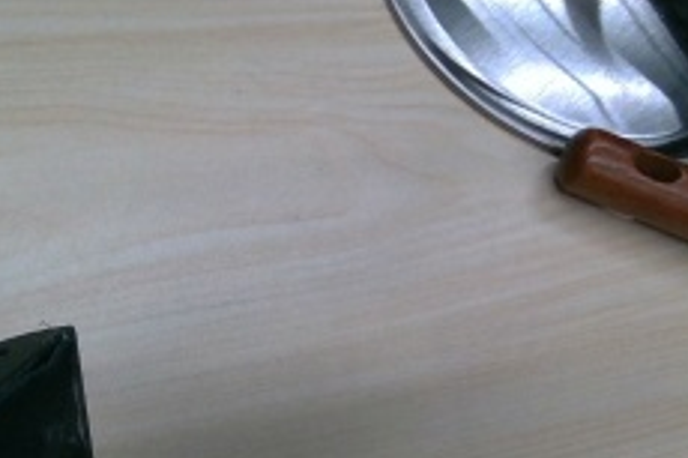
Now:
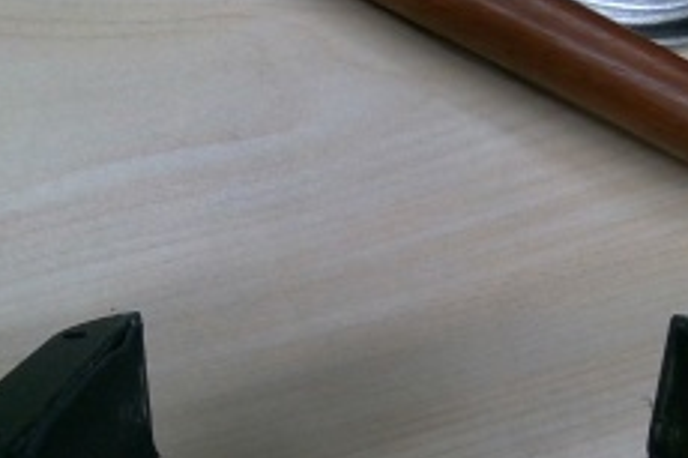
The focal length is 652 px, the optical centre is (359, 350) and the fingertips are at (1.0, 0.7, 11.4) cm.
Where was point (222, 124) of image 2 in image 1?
[287, 207]
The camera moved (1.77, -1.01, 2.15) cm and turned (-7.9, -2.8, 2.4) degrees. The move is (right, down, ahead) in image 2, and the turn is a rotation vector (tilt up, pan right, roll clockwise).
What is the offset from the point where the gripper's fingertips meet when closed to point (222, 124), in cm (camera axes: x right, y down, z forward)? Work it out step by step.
Same point in image 1: (287, 207)
Lens distortion: small
Without the rotation = (287, 207) rotated by (7.9, 2.8, -2.4) degrees = (309, 113)
Parallax in x = 309 − 222 = 87 px
Pixels from centre = 309 − 359 = -50 px
Depth = (focal length × move right − pixels from centre × move ahead) ÷ parallax = (652 × 1.77 − (-50) × 2.15) ÷ 87 = (1154.04 − (-107.5)) ÷ 87 = 1261.54 ÷ 87 = 14.5 cm
Right of the camera = (x − centre x) × depth ÷ focal length = (222 − 359) × 14.5 ÷ 652 = -3.0 cm
Down from the camera = (y − centre y) × depth ÷ focal length = (124 − 350) × 14.5 ÷ 652 = -5.0 cm
From the fingertips = (right, down, depth) − fingertips = (-3.0, -5.0, 14.5) − (1.0, 0.7, 11.4) = (-4.0, -5.7, 3.1) cm
Between the fingers? no
